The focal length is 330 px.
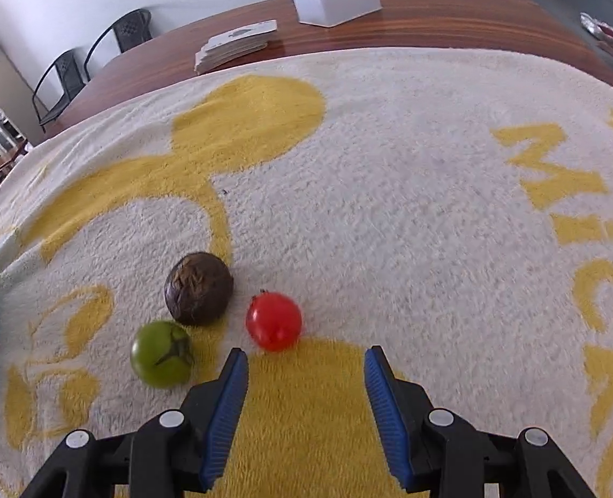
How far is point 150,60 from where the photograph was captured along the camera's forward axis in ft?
1.608

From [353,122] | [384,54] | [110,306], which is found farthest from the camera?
[384,54]

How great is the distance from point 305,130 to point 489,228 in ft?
0.480

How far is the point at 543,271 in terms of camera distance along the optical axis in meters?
0.139

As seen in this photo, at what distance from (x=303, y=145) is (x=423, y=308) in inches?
5.55

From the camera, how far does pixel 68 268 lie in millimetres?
227

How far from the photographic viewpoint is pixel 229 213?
0.209m

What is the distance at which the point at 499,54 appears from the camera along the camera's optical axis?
23.6cm

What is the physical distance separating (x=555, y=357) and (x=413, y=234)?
98 millimetres

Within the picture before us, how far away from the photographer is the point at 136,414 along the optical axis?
0.147 metres

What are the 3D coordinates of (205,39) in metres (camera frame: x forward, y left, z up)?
(0.461, 0.170, 0.359)

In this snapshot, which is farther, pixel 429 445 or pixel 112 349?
pixel 112 349

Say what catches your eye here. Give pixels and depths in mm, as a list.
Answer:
- green tomato (163, 353): 137 mm
- dark brown wrinkled fruit (198, 288): 157 mm
- red cherry tomato (273, 321): 141 mm

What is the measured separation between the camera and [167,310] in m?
0.179

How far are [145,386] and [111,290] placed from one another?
80 mm

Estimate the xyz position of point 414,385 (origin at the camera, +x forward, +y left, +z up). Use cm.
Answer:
(9.0, -3.3, -4.1)

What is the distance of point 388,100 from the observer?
235mm

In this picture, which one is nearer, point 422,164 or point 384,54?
point 422,164
